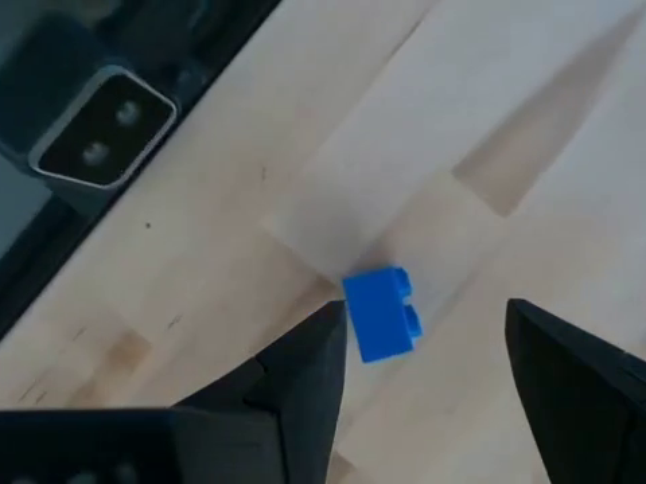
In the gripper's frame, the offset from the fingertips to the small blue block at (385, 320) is 11 millimeters to the left, 26 millimeters down and 43 millimeters forward.
